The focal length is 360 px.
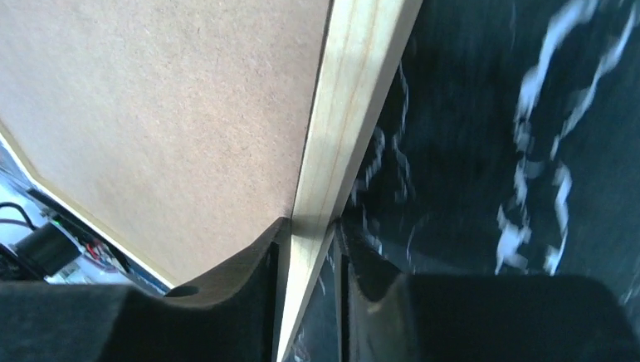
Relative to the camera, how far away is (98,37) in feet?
0.504

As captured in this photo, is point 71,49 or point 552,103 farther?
point 71,49

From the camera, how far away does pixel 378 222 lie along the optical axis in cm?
14.1

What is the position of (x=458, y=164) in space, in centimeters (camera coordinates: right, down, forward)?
(4.1, -0.5, 10.4)

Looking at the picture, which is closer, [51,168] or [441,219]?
[441,219]

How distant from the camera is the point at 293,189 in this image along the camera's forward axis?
0.147 metres

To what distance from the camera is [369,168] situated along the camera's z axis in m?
0.125

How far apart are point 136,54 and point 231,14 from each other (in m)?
0.061

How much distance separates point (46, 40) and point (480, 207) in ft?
0.697

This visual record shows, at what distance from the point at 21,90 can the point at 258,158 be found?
0.677 feet

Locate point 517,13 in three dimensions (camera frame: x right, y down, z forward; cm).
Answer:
(4.1, -3.5, 7.4)

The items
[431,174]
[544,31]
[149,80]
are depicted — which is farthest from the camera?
[149,80]

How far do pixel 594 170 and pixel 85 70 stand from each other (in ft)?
0.690

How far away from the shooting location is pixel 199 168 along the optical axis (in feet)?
0.585

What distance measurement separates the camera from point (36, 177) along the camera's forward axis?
0.366 m

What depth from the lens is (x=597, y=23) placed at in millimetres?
67

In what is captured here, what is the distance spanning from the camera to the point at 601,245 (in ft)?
0.311
